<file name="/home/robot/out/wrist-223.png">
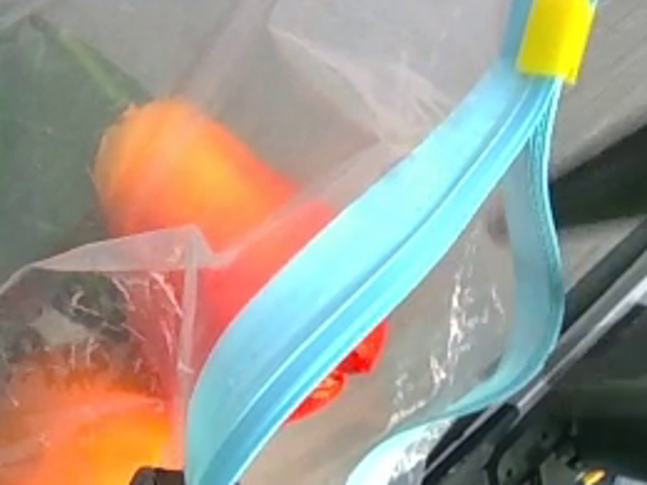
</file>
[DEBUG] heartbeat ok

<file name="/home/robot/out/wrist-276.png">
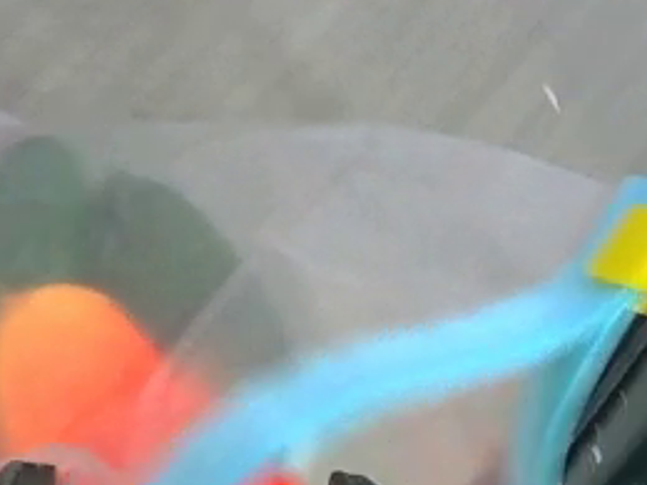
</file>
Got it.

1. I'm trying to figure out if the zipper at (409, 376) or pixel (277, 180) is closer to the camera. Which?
The zipper at (409, 376).
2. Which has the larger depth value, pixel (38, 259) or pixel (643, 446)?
Pixel (38, 259).
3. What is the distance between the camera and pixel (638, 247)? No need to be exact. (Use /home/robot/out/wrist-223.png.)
28 inches.
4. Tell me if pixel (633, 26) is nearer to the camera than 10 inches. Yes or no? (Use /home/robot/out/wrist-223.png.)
No.
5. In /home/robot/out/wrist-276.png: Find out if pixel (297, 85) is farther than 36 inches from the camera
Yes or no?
No.
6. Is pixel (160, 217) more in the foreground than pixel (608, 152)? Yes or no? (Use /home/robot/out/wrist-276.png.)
Yes.
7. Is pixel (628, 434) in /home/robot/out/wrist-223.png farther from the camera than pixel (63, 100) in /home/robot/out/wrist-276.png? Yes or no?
Yes.
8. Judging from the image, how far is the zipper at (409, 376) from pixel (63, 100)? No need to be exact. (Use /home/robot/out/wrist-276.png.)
9 inches.
